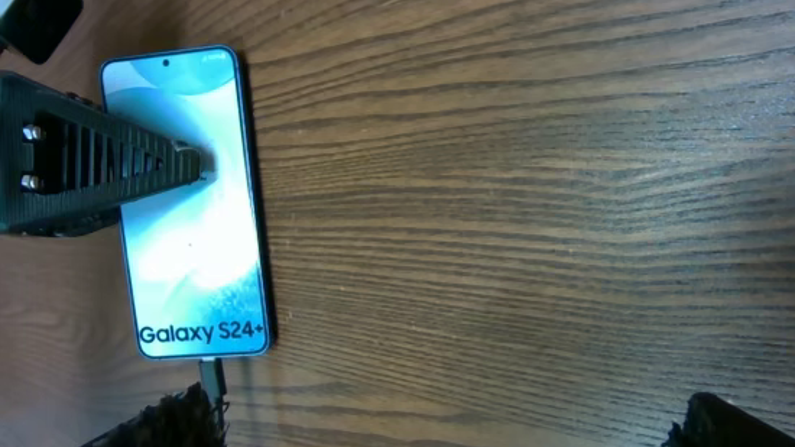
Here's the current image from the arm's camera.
Which side would I find the phone seen at (194, 245) on relative to my fingers, left or right? Left.
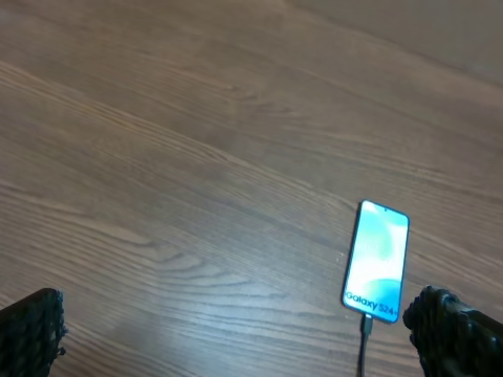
Which side would I find the phone seen at (374, 276) on relative to my fingers, left or right? Right.
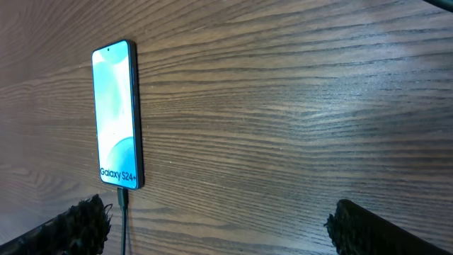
Which side would I find the phone seen at (114, 57) on relative to my fingers, left or right? Left.
